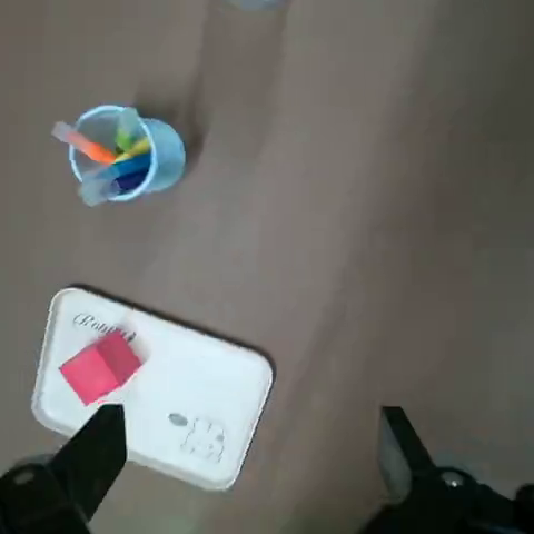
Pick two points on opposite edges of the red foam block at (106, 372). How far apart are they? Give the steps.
Actual size: about 6.1 cm
Edge pixels: (87, 346), (118, 387)
Apparent size = sqrt((118 - 87)^2 + (387 - 346)^2) = 51 px
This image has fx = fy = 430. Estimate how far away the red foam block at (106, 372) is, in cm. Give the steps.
Distance from the camera = focal length * actual size / apparent size = 430 * 6.1 / 51 = 51.4 cm
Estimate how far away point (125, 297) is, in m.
0.554
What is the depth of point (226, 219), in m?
0.516
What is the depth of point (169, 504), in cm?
62.6
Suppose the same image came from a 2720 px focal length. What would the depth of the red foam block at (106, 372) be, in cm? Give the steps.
Distance from the camera = focal length * actual size / apparent size = 2720 * 6.1 / 51 = 325.3 cm
